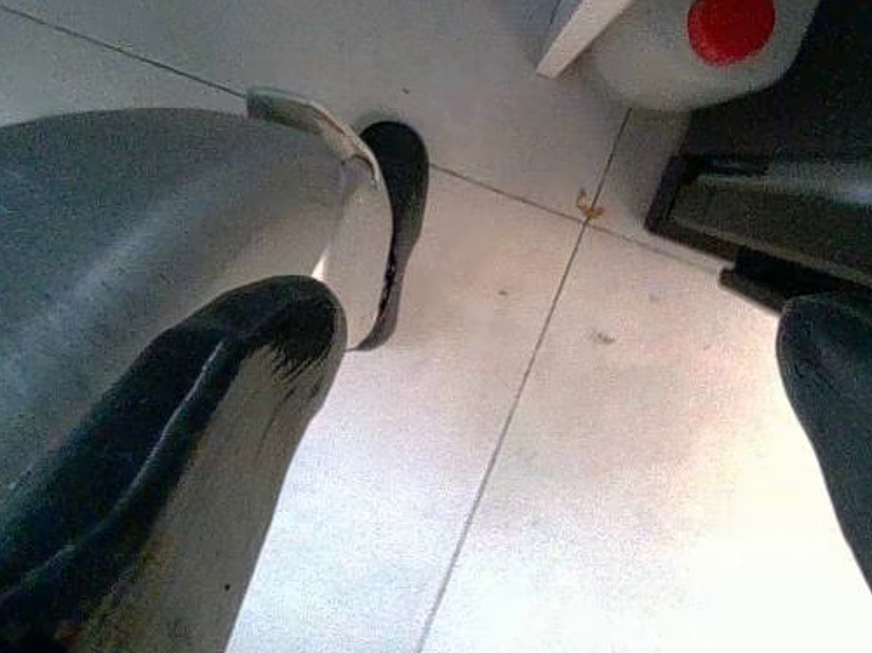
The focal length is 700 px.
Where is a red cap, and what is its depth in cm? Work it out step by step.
Location: (730, 20)
Edge pixels: (688, 36), (776, 7)
Span in pixels = √((776 - 688)² + (36 - 7)²) = 93 px
Actual span ≈ 5.1 cm
Depth = focal length × actual span / span in pixels = 700 × 5.1 / 93 = 38.4 cm
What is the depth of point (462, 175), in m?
0.62
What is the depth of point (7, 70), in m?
0.59
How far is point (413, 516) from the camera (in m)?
0.66
